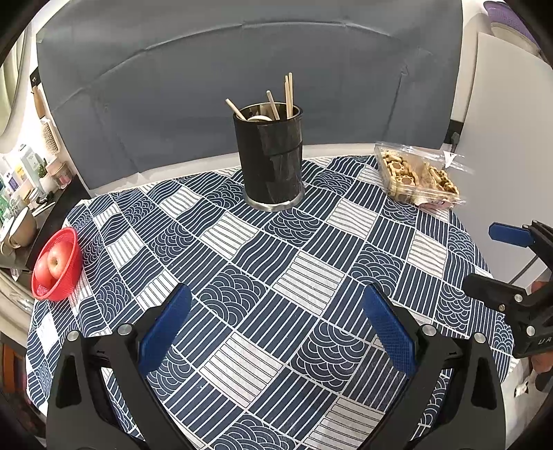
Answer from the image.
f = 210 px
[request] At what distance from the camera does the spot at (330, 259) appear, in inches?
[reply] Somewhere near 11.7 in.
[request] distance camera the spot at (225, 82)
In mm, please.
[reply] 361 mm.
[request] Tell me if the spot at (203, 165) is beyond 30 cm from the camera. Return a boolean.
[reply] True
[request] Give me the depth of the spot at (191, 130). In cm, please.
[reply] Its depth is about 43.3 cm.
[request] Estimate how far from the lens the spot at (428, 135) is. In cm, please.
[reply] It's roughly 47.7 cm from the lens.
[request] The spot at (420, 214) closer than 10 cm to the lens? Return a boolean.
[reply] False
